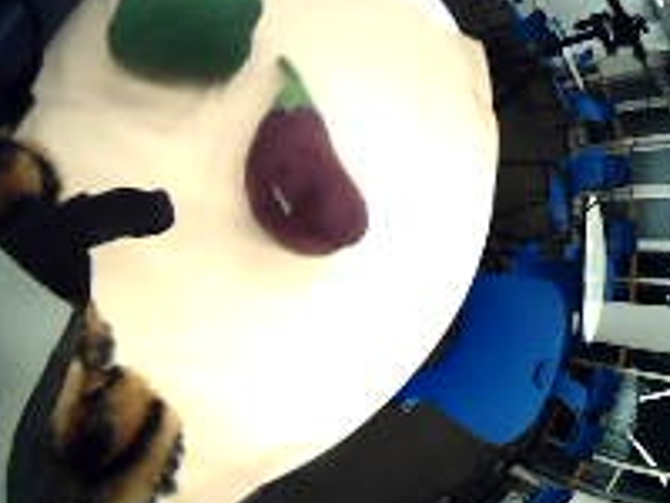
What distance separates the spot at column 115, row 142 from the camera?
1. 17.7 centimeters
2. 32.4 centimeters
1
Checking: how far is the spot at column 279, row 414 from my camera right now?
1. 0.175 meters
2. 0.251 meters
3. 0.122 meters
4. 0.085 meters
2
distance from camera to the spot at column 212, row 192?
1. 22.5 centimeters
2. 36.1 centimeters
1
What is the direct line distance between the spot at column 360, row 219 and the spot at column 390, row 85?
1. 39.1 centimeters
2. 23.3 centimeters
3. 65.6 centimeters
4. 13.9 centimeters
2
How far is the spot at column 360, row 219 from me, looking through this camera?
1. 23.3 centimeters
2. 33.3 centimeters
1
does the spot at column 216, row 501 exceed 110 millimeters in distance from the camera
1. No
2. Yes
2
